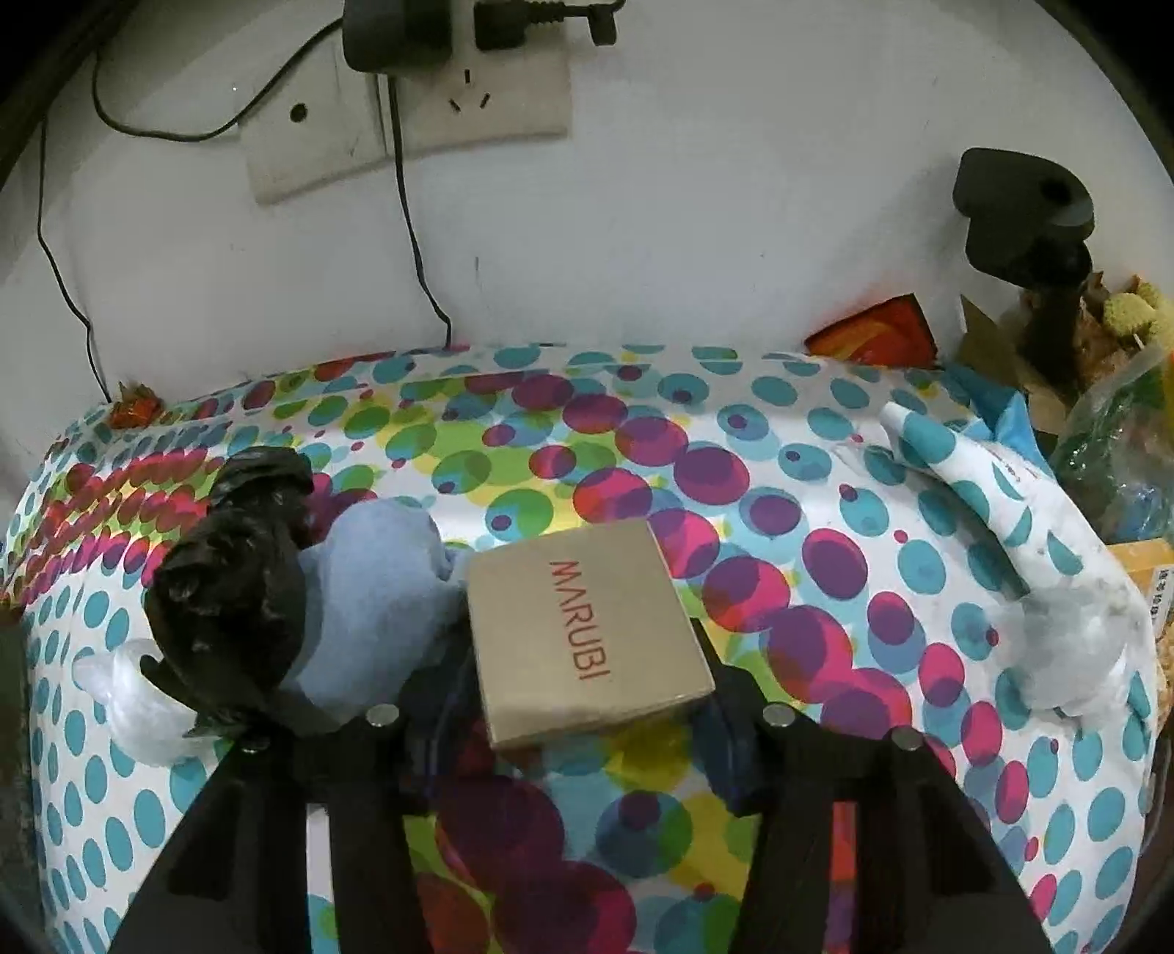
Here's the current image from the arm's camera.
Prompt: Do you know how wide the MARUBI box is, in cm? Return JSON.
Response: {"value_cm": 4.2}

